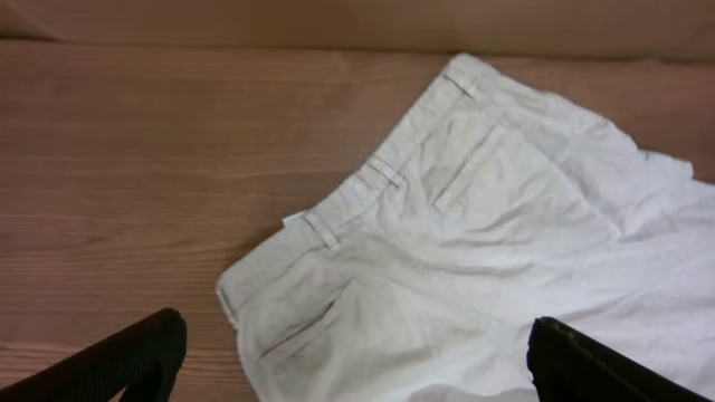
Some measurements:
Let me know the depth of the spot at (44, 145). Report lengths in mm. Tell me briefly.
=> About 449 millimeters.
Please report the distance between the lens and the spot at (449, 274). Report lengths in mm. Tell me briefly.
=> Roughly 427 millimeters from the viewpoint.
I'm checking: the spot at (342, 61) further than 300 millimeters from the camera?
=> Yes
